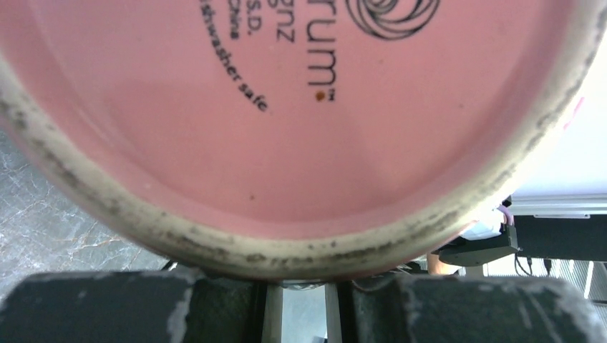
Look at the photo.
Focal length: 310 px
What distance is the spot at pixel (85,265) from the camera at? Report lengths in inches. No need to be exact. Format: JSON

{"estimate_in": 13}

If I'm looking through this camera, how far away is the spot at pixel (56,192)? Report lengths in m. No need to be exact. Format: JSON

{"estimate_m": 0.31}

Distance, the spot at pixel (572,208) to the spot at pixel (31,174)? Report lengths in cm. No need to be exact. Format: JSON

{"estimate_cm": 93}

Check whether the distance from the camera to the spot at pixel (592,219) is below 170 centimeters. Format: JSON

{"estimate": true}

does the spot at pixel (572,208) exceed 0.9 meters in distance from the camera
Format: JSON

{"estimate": false}

